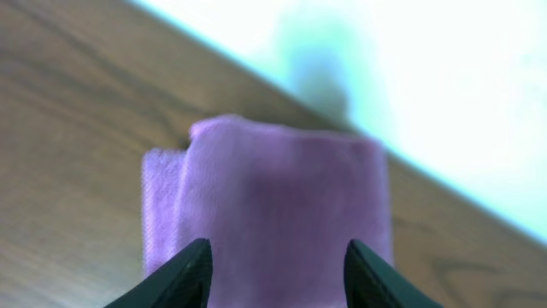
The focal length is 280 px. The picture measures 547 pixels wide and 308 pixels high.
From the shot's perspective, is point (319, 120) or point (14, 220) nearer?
point (14, 220)

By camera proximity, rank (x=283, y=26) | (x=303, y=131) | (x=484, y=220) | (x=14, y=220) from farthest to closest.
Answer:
1. (x=484, y=220)
2. (x=303, y=131)
3. (x=283, y=26)
4. (x=14, y=220)

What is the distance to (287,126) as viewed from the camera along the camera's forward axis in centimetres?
34.8

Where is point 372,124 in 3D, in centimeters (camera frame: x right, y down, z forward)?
(13.6, -4.2, 38.8)

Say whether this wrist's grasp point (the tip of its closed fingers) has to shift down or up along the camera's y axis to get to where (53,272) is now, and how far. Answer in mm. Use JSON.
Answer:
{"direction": "down", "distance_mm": 70}

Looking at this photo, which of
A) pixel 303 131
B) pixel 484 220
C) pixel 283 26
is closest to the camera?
pixel 283 26

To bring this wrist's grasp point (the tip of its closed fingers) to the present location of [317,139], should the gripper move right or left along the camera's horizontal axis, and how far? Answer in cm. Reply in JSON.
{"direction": "right", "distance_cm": 3.3}

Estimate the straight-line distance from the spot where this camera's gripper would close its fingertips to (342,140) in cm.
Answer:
13.6

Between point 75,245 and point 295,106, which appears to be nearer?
point 75,245

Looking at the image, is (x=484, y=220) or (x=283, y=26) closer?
(x=283, y=26)

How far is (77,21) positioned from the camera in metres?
0.31

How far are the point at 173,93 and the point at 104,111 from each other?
2.86 inches

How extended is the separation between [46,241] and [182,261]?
0.25 metres

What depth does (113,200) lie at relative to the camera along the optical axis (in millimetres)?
269

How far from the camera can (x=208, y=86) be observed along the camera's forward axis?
0.33m

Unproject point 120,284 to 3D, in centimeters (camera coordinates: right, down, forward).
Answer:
(-14.2, 11.9, 25.1)

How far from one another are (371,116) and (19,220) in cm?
39.9

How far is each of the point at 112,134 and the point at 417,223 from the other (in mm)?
377

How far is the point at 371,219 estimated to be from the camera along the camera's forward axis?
201 mm

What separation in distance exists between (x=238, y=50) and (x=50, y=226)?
276mm

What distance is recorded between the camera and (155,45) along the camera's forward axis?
1.081 feet

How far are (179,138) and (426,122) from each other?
302 mm

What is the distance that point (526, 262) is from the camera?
0.39 meters

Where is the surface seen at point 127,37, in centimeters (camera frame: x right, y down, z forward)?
(-17.3, -13.8, 32.3)

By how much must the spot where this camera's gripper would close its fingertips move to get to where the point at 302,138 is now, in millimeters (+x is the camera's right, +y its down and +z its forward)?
(21, -46, 112)

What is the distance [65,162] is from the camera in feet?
0.88

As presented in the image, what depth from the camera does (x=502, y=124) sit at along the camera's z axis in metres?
0.30
